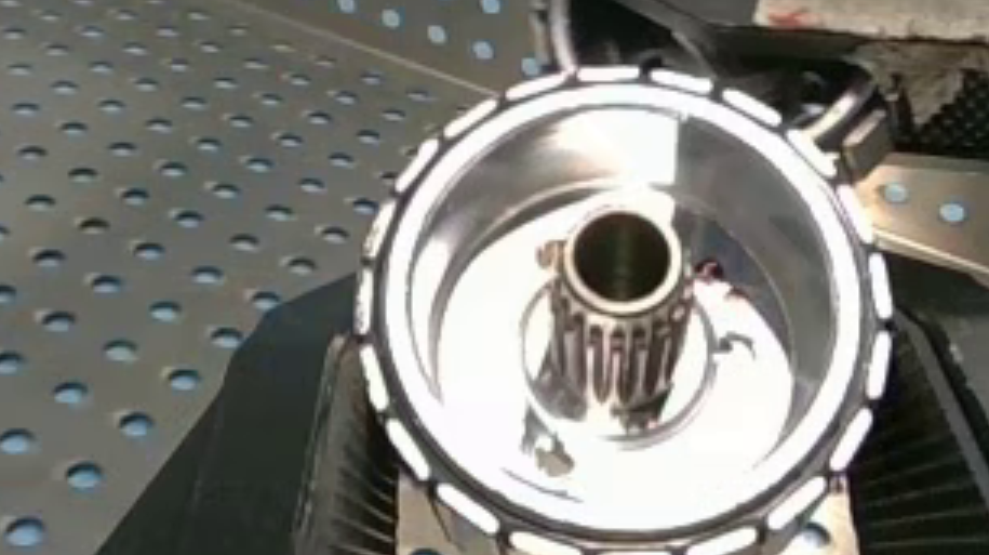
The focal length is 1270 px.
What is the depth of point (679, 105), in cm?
9.0
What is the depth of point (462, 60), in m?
0.388
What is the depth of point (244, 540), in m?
0.067
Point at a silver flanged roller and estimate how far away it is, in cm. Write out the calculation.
Position in the image: (624, 313)
Opposite edges: (358, 340), (890, 340)
Size in the image = 890 − 358 = 532 px
True size ≈ 3.4 cm
Depth = focal length × true size / size in the image = 1270 × 3.4 / 532 = 8.1 cm
